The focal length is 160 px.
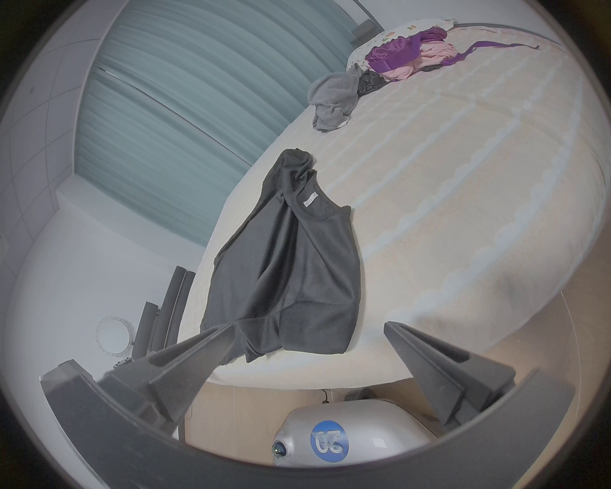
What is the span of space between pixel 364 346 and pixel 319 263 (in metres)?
0.109

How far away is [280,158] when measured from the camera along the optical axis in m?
0.415

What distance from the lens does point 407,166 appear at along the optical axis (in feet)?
0.582

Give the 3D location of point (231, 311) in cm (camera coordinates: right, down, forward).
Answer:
(-15.7, 14.2, 32.0)

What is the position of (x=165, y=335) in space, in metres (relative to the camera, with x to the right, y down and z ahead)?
(-1.668, 1.076, 1.446)

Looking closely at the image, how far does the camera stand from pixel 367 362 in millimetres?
126

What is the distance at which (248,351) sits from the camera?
18.8 centimetres

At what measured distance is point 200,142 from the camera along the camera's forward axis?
130.9 centimetres

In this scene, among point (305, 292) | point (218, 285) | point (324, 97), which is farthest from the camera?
point (218, 285)

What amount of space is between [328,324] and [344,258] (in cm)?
7.2

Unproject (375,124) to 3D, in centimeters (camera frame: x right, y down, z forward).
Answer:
(14.1, -23.9, 26.7)

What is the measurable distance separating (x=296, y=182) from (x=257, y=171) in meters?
0.685

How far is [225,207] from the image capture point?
1241mm

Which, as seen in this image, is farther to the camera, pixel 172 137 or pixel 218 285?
pixel 172 137

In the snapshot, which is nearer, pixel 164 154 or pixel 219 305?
pixel 219 305

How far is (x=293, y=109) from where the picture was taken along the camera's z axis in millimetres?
1233

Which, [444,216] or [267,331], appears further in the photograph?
[267,331]

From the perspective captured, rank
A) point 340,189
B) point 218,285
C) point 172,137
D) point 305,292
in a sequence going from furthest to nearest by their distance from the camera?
1. point 172,137
2. point 218,285
3. point 340,189
4. point 305,292

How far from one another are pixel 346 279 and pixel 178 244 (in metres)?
2.768

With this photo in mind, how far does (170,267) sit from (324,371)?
2683 mm

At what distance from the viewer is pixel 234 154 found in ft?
4.847

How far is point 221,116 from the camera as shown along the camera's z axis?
117.8cm

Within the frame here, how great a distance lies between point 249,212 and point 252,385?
1.666 ft
